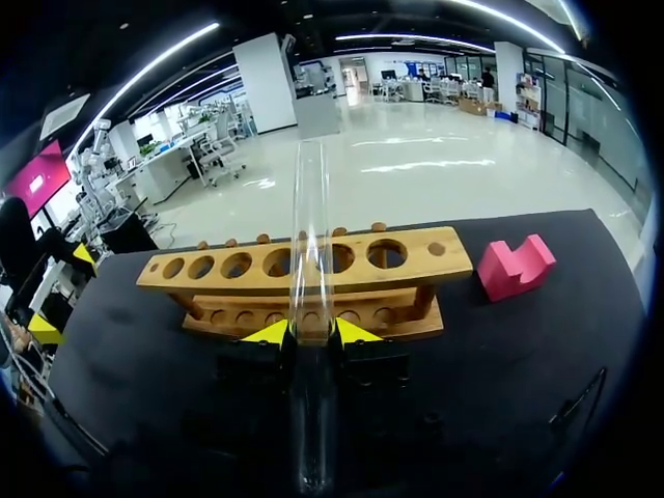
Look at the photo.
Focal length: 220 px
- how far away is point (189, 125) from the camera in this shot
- 343 cm
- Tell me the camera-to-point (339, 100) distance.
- 500 cm
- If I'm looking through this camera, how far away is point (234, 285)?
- 12 cm
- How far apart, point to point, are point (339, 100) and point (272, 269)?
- 622 cm
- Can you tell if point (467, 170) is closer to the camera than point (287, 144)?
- yes
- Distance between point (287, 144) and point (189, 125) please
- 222 cm
